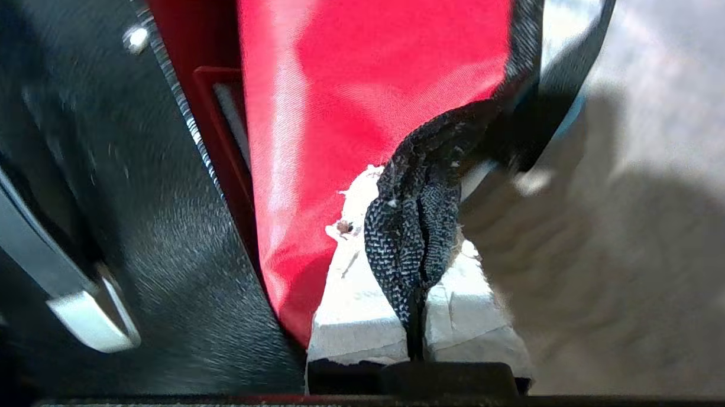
Question: How far does the camera sit from the spot at pixel column 531, row 322? Report lengths in cm. Leave out the unit.
Answer: 27.0

Question: Measure the spot at pixel column 493, row 205 to the spot at pixel column 518, row 295, straight line. Report lengths in cm. Leave out the unit.
Answer: 6.8

Question: Measure how far the spot at pixel column 531, row 322 and the spot at pixel column 589, row 173 are from each other. Report lengths in cm. Leave out the unit.
Answer: 11.2

Question: What distance is there between the spot at pixel column 482, row 240 and the spot at pixel column 570, row 160? Report lengths in cm. Leave out the unit.
Answer: 7.5

Question: Has the spot at pixel column 518, row 295 got more than 47 centimeters of space between it and the camera? Answer yes or no.
Answer: No

Question: Would the spot at pixel column 493, row 205 be more than 14 centimeters from the camera in this shot? Answer yes or no.
Answer: Yes

Question: In this picture, how far from the camera is the spot at pixel column 589, row 173? Report lengths in cm. Leave out the unit.
Answer: 23.1

